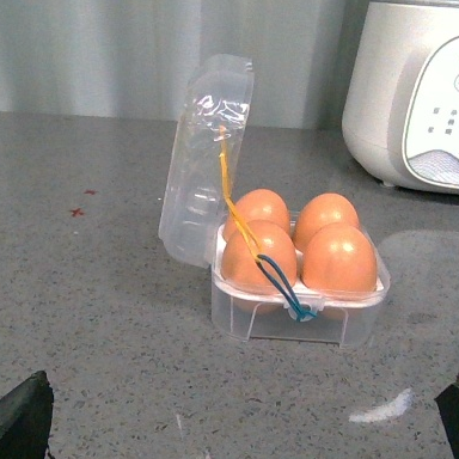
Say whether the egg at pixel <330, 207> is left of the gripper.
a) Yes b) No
b) No
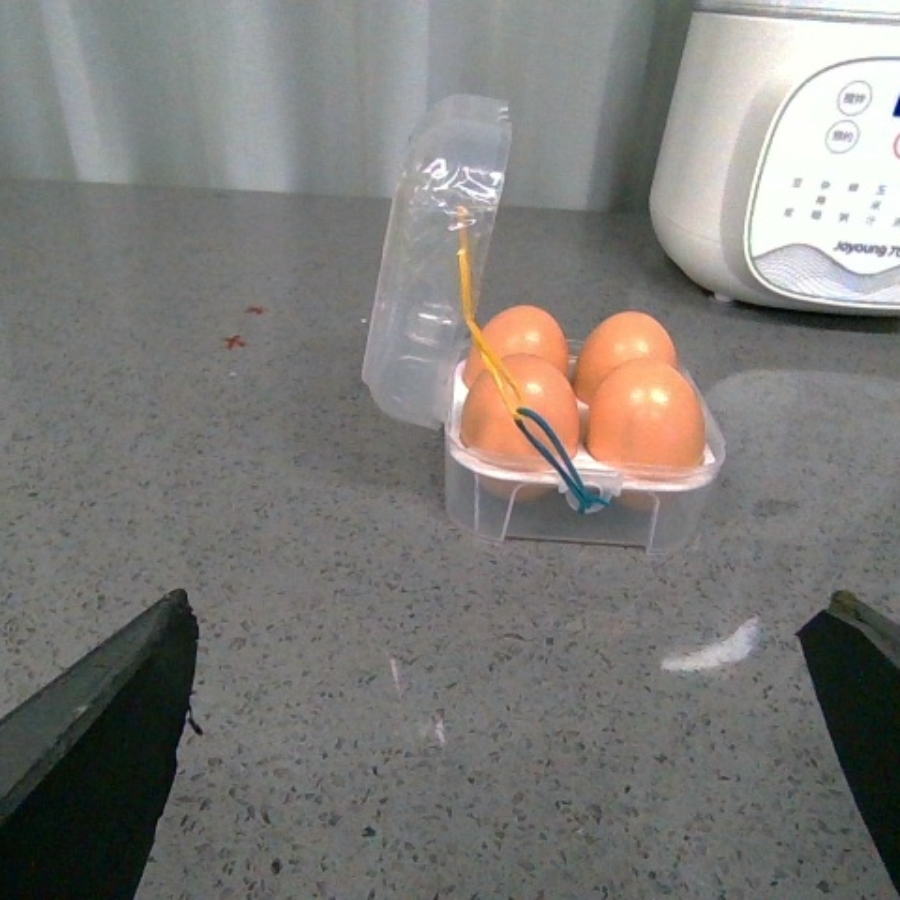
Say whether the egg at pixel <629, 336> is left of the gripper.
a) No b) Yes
a) No
